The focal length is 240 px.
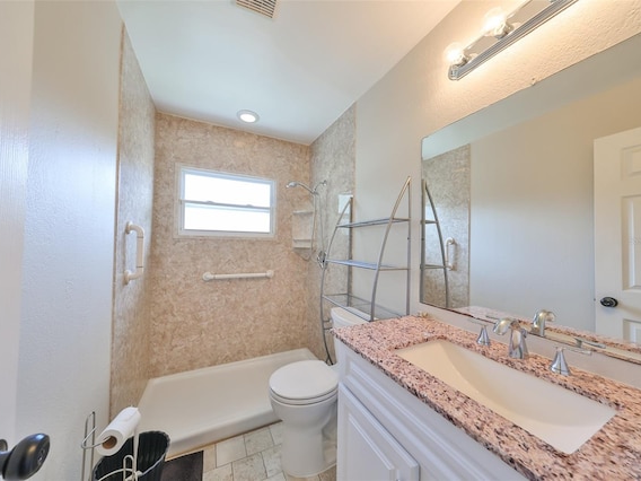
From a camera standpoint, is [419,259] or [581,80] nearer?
[581,80]

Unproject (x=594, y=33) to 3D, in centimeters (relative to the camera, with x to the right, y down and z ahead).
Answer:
(82, -63, 77)

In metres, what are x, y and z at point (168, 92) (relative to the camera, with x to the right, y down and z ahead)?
(-1.10, -1.07, 1.64)

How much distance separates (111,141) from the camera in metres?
1.04

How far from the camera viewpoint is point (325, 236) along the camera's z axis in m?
2.17

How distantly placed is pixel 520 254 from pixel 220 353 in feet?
7.45

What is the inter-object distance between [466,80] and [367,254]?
1043mm

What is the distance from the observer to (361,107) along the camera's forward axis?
5.65 feet

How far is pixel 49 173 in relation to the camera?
2.09ft

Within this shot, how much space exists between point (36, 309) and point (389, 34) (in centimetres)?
180

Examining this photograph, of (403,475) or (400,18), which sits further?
(400,18)

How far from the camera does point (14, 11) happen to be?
34 cm

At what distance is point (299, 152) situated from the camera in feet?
8.08

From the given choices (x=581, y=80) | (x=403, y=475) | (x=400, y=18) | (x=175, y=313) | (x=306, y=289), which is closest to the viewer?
(x=403, y=475)

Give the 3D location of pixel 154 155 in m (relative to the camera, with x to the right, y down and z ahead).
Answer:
(-1.37, -0.70, 1.85)

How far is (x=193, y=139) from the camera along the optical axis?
2.00 meters

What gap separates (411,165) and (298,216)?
4.33 ft

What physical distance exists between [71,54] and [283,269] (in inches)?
76.2

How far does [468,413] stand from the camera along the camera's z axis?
54 cm

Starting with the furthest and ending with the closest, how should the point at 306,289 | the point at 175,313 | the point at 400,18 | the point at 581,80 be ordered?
the point at 306,289 > the point at 175,313 > the point at 400,18 > the point at 581,80

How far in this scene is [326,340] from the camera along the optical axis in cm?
205

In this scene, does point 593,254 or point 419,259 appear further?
point 419,259

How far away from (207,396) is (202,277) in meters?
0.94
